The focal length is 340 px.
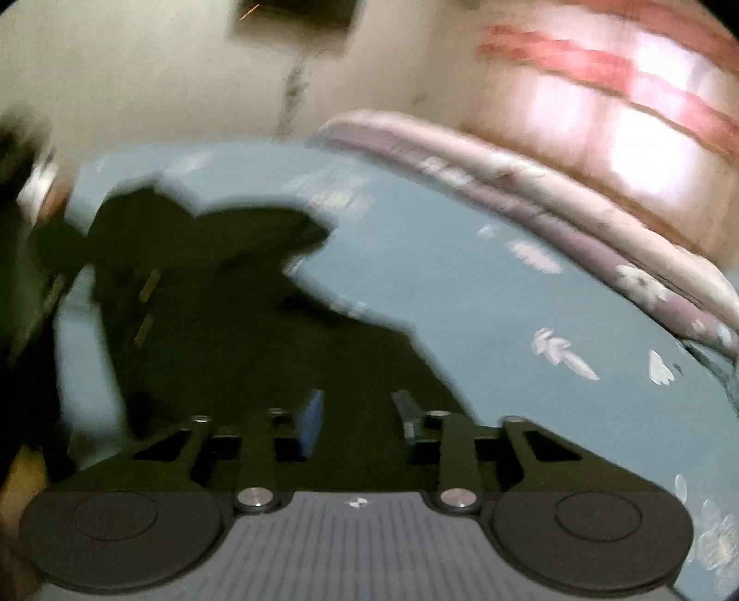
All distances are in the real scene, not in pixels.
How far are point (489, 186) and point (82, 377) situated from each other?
109.3 centimetres

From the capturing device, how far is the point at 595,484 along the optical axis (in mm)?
53

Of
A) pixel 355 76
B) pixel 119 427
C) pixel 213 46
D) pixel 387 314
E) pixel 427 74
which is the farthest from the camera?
pixel 427 74

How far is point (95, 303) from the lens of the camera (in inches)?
11.40

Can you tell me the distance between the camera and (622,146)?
1.569 metres

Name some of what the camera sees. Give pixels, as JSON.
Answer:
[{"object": "garment", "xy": [222, 333]}, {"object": "pink curtain", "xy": [624, 102]}]

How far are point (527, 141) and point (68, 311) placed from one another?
106.67 inches

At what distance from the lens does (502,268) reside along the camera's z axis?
61.0 centimetres

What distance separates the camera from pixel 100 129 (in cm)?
109.7

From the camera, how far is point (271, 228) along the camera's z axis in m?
0.486

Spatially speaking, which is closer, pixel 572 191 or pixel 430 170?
pixel 572 191

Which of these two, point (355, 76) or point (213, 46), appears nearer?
point (213, 46)

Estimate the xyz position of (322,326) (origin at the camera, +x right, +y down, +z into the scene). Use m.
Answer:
(-0.035, 0.005, 0.322)

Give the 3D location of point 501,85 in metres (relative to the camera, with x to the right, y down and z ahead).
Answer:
(1.091, -1.814, 2.055)

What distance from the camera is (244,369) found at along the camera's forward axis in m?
0.263

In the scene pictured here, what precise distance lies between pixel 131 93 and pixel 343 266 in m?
1.592

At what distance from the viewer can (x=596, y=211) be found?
74.6 cm

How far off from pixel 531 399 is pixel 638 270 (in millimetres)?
694
